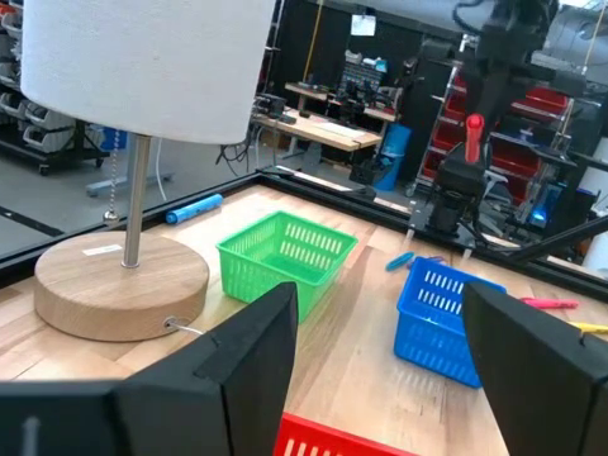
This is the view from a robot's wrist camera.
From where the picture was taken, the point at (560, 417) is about 63 mm away.
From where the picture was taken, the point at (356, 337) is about 418 mm away.
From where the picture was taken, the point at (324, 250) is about 530 mm away.
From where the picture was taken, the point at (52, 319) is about 342 mm away.
